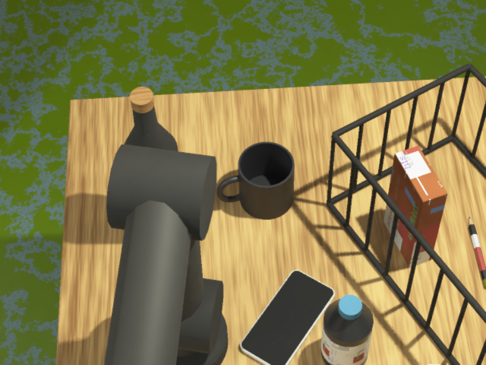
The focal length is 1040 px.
What's the distance from my viewpoint to the surface at 108,273, in feet?
Approx. 5.0 ft
Need depth of the surface at 317,312 from the camera. (in feet)
Approx. 4.8 ft
how far away is the mug at 263,172 from the phone at 287,319
(in feet)
Approx. 0.8 ft
At what distance from the camera does the mug at 263,172 appear, in feet?
Approx. 5.3 ft
From this vantage point, how far off is the bottle at 346,331, in feet?
Approx. 4.4 ft
